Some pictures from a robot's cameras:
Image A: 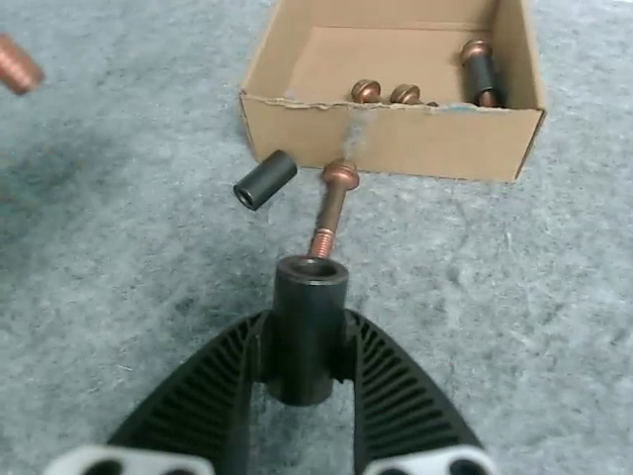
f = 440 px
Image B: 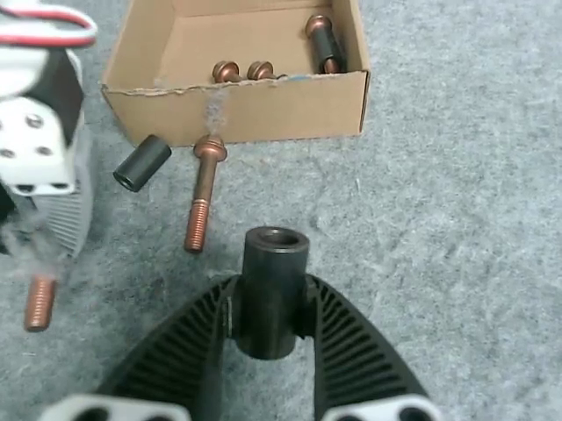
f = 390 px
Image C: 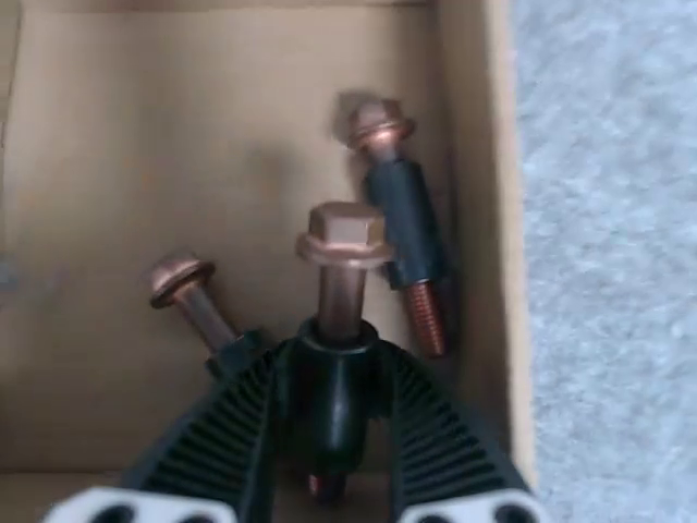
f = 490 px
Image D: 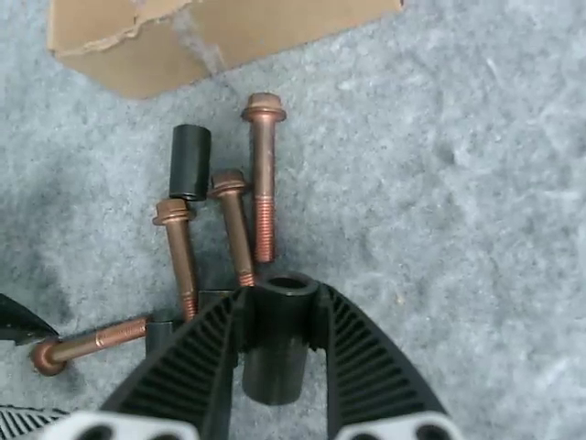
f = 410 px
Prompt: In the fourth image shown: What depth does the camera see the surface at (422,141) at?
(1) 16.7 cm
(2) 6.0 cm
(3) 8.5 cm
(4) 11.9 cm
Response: (1)

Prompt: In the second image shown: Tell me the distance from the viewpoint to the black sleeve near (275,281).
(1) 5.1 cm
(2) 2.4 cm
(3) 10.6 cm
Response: (3)

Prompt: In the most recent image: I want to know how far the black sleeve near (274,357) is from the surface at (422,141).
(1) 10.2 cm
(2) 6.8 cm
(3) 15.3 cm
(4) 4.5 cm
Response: (1)

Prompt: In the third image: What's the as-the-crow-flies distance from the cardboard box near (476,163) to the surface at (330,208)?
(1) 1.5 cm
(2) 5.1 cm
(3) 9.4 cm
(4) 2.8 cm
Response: (2)

